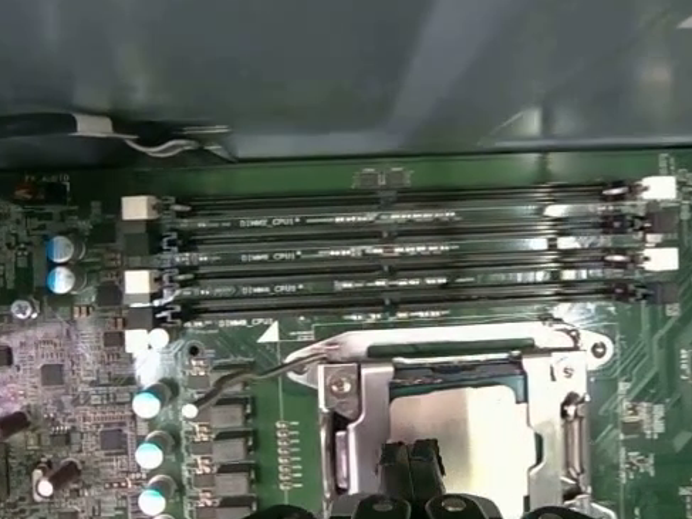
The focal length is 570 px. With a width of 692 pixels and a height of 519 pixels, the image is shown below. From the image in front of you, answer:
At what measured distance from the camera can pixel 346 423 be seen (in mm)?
173

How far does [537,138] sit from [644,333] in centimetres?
7.3

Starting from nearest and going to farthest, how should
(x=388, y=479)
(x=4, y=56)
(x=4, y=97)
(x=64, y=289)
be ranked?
(x=4, y=56) → (x=4, y=97) → (x=388, y=479) → (x=64, y=289)

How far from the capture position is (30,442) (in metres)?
0.176

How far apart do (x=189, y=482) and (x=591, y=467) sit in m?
0.127

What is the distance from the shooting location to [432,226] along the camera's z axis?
172mm

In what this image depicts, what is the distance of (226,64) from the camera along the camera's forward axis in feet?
0.305

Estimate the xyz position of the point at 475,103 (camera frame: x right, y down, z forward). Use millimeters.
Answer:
(27, -33, 117)

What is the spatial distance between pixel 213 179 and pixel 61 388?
3.09 inches

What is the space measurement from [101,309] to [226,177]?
0.181 feet

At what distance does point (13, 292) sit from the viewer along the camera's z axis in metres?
0.174

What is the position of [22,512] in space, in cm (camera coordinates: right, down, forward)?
(-9.8, 7.7, 17.6)

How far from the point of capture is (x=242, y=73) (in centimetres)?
9.8

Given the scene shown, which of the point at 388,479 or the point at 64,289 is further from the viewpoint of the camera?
the point at 64,289

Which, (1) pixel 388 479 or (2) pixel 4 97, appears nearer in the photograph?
(2) pixel 4 97

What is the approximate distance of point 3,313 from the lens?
174 mm

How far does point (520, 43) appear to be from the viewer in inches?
3.20

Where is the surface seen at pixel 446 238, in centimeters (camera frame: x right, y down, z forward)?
(3.1, -0.7, 17.3)

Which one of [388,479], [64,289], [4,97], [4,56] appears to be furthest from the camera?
[64,289]

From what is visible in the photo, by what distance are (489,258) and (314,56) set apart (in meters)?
0.103

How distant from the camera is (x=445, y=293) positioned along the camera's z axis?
0.569ft

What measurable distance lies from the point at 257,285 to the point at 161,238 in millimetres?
31

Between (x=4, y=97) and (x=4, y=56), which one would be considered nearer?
(x=4, y=56)
